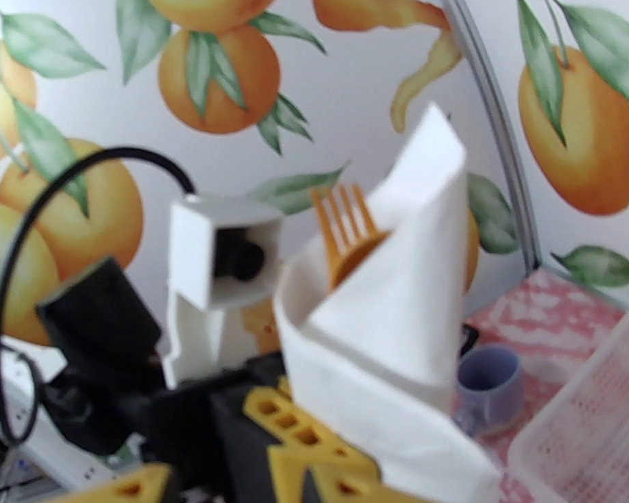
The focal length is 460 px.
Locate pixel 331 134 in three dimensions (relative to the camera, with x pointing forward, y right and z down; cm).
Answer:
(71.1, 3.1, -18.4)

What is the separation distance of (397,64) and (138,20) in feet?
1.374

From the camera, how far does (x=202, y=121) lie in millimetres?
651

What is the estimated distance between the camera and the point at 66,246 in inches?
25.19

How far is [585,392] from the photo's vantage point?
42.0cm

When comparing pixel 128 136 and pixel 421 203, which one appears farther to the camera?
pixel 128 136

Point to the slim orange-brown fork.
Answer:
(347, 226)

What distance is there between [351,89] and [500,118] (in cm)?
28.8

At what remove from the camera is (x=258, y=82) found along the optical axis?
0.658 m

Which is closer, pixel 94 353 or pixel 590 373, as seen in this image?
pixel 94 353

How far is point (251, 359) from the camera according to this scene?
0.214 metres

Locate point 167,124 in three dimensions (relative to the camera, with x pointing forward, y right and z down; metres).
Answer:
(0.637, -0.213, -0.191)

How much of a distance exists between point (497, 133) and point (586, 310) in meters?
0.352

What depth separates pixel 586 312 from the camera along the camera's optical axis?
646 millimetres

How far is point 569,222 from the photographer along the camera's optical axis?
28.46 inches

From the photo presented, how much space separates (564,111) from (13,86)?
0.855m

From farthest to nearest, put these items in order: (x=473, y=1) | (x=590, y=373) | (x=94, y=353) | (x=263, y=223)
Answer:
1. (x=473, y=1)
2. (x=590, y=373)
3. (x=94, y=353)
4. (x=263, y=223)

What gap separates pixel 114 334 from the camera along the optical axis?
0.230 m
